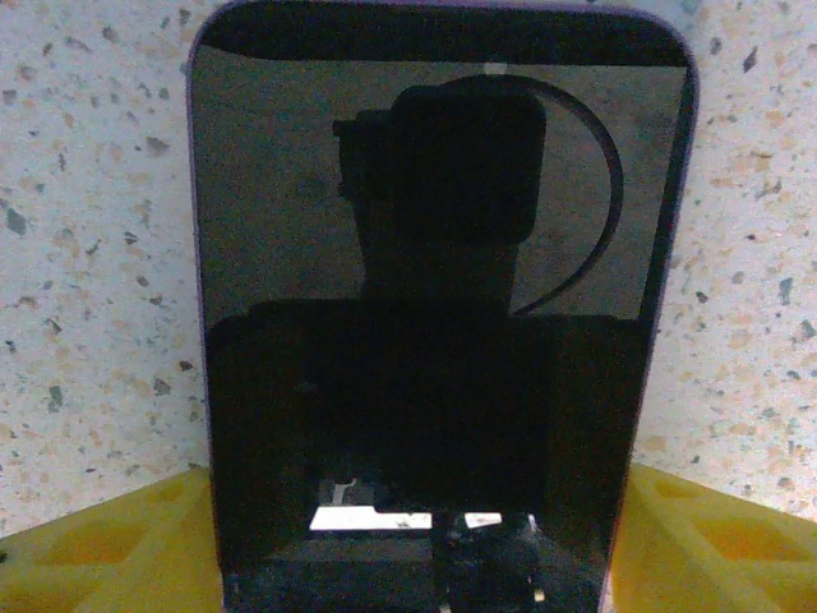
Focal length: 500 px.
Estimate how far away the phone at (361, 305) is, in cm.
7.6
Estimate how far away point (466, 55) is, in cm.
6.8
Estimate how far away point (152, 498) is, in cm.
7.9
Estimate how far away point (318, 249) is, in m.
0.074
